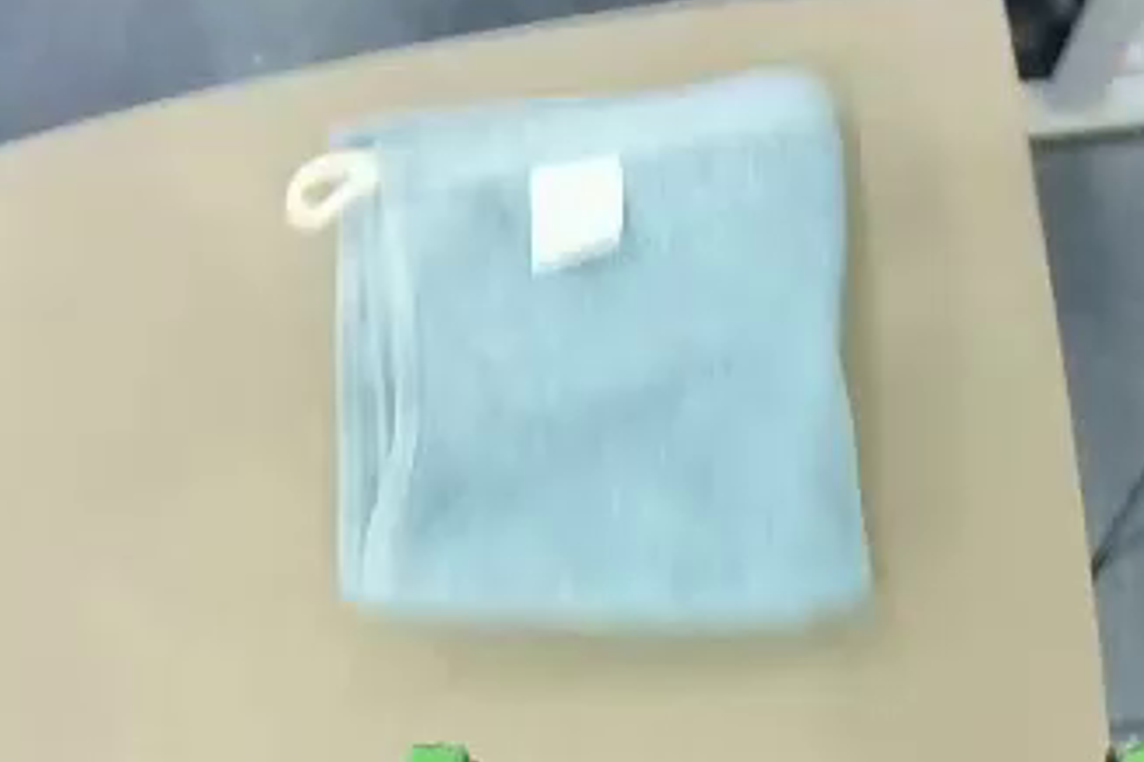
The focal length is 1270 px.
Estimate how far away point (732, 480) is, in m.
0.388
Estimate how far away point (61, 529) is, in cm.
43.1
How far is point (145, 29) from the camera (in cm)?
141.5
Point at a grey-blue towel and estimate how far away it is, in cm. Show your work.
Pixel: (603, 347)
Opposite edges: (574, 99), (609, 629)
Size in the image = sqrt((609 - 574)^2 + (629 - 99)^2) = 531 px
Physical size: about 17.7 cm
Distance from the camera = focal length * physical size / size in the image = 1270 * 17.7 / 531 = 42.3 cm
